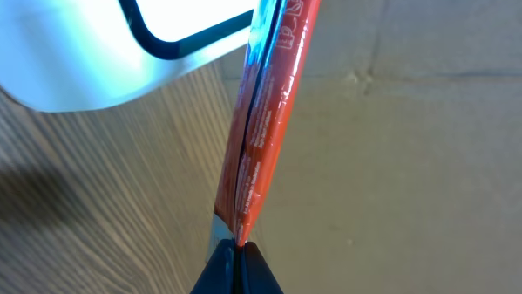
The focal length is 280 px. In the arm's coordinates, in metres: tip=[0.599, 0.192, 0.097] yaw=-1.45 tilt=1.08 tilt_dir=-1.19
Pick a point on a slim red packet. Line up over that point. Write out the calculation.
Slim red packet: at (284, 16)
Spot straight below the gripper: (67, 200)
Gap right in the picture ~ 0.001 m
Gap up in the picture ~ 0.073 m
Picture right, in the arm's axes = (cos(yaw), sin(yaw)) = (cos(-1.45), sin(-1.45)) = (0.121, -0.993)
Picture up, in the arm's axes = (-sin(yaw), cos(yaw)) = (0.993, 0.121)
Move = gap right * picture right + gap up * picture up = 0.001 * (0.121, -0.993) + 0.073 * (0.993, 0.121) = (0.073, 0.008) m
New position = tip + move = (0.599, 0.192) + (0.073, 0.008) = (0.672, 0.200) m
Length of the move = sqrt(0.073**2 + 0.008**2) = 0.073 m
Lined up to begin with (within 0.02 m)? 0.073 >= 0.02, so no
